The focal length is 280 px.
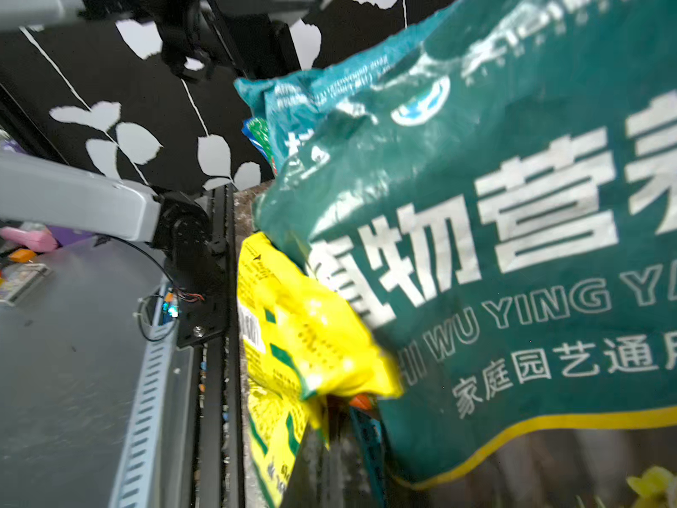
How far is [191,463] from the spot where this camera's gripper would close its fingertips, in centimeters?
26.9

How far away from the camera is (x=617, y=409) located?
0.11 m

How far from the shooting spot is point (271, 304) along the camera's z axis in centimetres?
9.6

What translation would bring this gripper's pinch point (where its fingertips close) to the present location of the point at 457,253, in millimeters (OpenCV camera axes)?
(43, -53, 1)

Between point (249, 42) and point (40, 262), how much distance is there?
0.68 m

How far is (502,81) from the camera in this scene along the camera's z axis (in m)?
0.08

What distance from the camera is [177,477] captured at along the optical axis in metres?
0.26

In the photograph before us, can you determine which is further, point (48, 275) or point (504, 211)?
point (48, 275)

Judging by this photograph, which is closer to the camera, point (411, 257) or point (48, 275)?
point (411, 257)

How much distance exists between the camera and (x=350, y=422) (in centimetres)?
7.9

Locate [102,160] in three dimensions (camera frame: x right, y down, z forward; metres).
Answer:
(-0.486, -0.179, 0.566)

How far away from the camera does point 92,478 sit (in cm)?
27.5

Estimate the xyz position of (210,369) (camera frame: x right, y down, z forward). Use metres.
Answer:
(-0.159, 0.133, 0.340)

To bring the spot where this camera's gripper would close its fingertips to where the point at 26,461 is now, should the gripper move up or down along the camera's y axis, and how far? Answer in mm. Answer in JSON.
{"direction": "down", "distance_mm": 165}

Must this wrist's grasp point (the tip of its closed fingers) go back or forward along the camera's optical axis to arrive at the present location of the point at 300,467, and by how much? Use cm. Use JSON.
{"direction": "back", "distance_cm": 2.8}

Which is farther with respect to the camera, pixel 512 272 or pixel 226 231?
pixel 226 231

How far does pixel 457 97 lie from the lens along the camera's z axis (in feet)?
0.27

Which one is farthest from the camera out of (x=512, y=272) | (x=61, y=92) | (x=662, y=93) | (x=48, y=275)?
(x=48, y=275)

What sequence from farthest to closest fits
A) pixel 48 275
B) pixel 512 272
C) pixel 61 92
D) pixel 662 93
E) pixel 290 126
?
pixel 48 275 > pixel 61 92 > pixel 290 126 > pixel 512 272 > pixel 662 93

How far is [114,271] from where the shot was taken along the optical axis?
50.8cm

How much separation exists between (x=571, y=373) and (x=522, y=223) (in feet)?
0.20

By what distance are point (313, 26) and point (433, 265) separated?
0.62 m

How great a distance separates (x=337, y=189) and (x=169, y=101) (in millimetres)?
612

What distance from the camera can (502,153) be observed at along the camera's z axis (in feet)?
0.27

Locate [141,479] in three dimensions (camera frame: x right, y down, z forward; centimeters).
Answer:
(-19.5, 20.8, 26.7)

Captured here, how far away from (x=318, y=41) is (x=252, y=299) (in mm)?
618

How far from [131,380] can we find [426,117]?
0.43m
